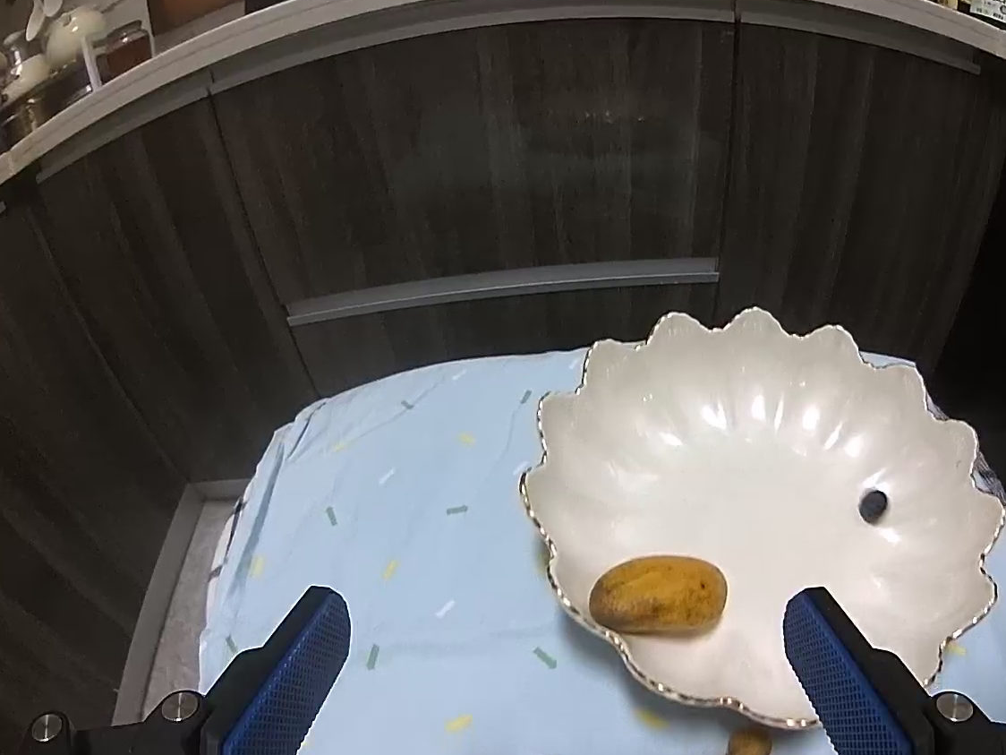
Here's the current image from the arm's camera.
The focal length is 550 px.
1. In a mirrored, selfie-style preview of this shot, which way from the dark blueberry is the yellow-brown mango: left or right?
Right
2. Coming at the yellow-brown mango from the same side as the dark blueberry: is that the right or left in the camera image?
Right
